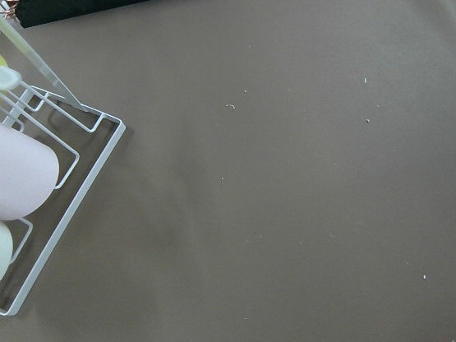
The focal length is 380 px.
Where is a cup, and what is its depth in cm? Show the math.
Pixel: (22, 164)
Edge pixels: (23, 134), (23, 216)
Size in pixels = 216 − 134 = 82 px
Actual size ≈ 6.9 cm
Distance from the camera = focal length × actual size / size in pixels = 380 × 6.9 / 82 = 32.0 cm
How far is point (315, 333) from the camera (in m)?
0.36
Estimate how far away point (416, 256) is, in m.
0.38
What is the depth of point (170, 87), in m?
0.47
